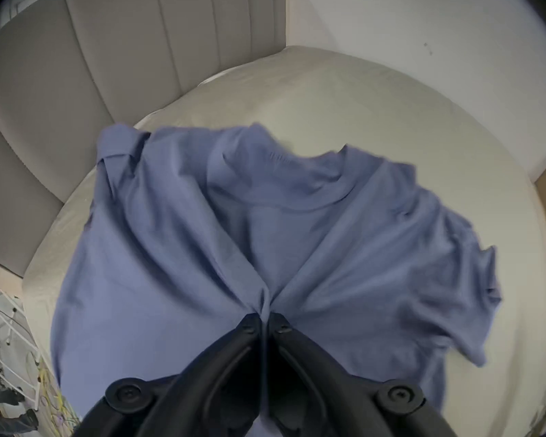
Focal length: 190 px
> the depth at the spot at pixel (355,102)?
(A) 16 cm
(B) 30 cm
(B) 30 cm
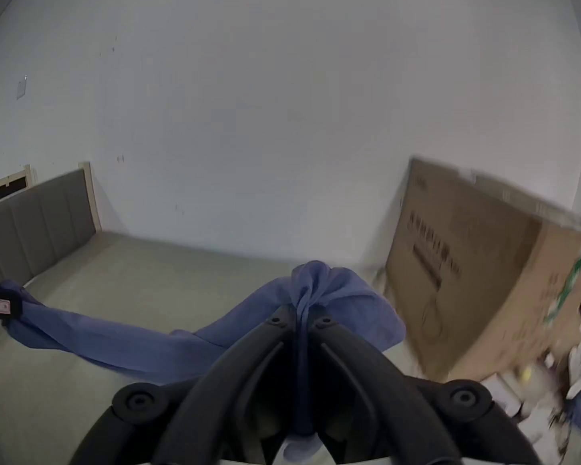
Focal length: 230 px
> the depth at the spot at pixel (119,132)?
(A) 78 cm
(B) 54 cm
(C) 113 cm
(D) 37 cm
(A) 78 cm
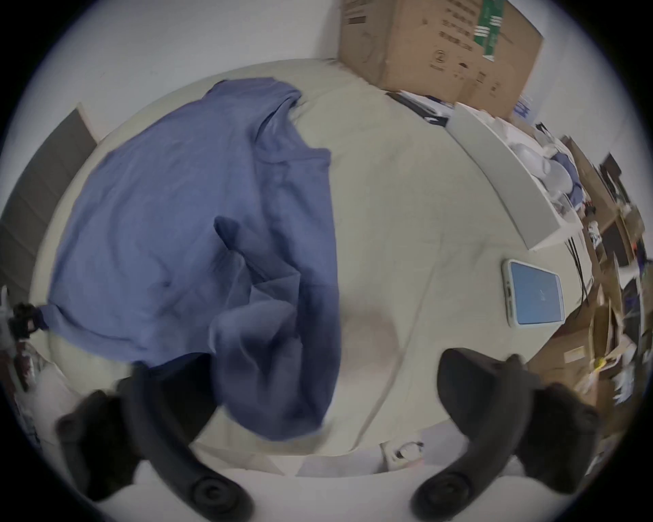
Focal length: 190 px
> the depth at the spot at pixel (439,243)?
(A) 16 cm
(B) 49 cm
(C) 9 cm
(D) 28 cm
(A) 16 cm
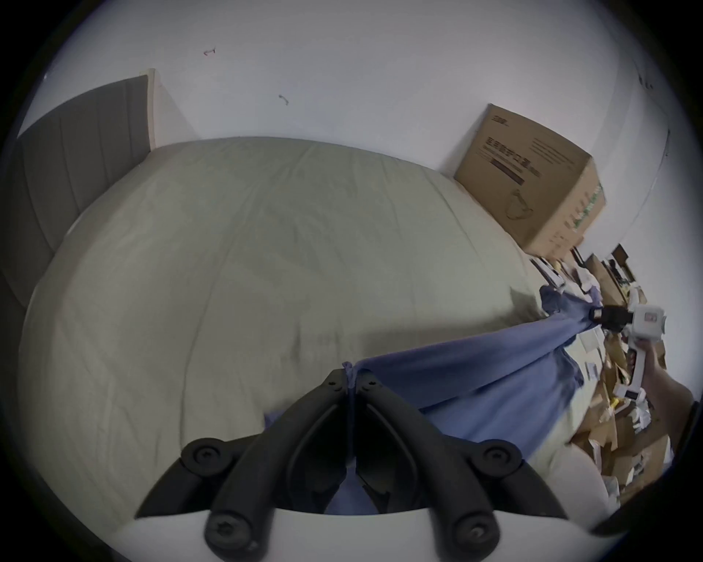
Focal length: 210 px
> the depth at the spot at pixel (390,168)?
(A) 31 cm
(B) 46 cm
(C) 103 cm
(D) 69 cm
(D) 69 cm
